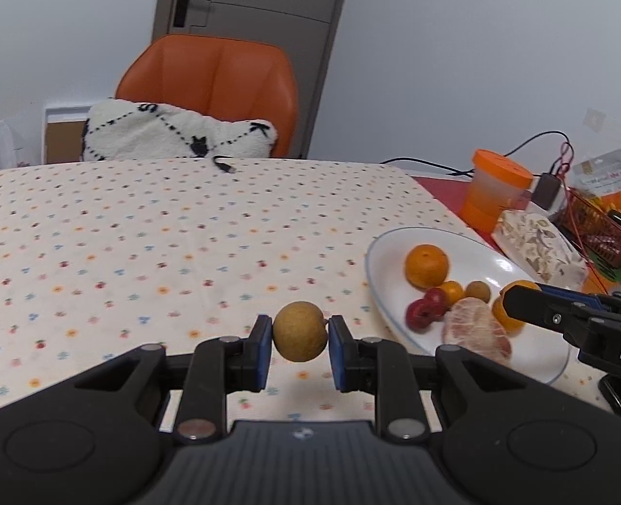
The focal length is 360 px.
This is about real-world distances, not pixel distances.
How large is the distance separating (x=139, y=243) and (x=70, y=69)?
1459 mm

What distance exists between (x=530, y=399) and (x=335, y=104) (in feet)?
5.788

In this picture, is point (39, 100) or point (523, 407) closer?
point (523, 407)

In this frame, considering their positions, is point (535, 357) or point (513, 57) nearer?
point (535, 357)

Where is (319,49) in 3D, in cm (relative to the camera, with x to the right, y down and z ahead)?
(5.1, -102.6, 160.8)

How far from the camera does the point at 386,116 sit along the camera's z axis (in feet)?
4.425

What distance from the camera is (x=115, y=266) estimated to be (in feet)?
0.884

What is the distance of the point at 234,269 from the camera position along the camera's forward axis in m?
0.302

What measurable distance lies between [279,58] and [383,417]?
928 millimetres

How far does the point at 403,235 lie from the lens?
0.345m

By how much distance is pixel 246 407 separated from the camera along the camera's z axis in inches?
7.88

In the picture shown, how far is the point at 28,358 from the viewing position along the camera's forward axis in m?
0.174

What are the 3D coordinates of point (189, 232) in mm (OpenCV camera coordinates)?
(-117, -19, 333)

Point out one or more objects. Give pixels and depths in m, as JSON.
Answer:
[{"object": "larger round brown fruit", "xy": [299, 337], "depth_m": 0.147}, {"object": "dotted tablecloth", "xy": [113, 245], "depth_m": 0.290}]

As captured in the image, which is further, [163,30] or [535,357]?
[163,30]

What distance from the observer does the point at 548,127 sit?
2.476ft

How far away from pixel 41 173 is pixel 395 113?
1242mm

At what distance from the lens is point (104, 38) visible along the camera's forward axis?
1.147 metres
